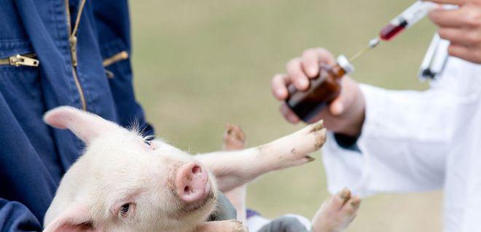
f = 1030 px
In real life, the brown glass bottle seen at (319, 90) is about 0.09 meters long.
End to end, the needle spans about 0.05 meters.
